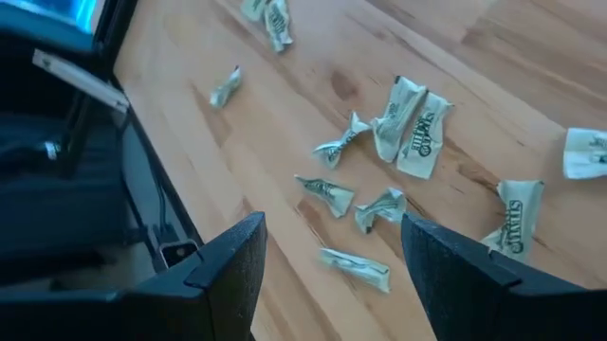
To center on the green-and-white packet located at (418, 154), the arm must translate right.
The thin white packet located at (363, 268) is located 6in from the end effector's fingertips.
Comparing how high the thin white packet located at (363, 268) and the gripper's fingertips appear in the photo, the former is lower.
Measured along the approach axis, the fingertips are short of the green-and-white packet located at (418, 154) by 5in.
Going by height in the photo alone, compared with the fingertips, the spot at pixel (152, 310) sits lower.
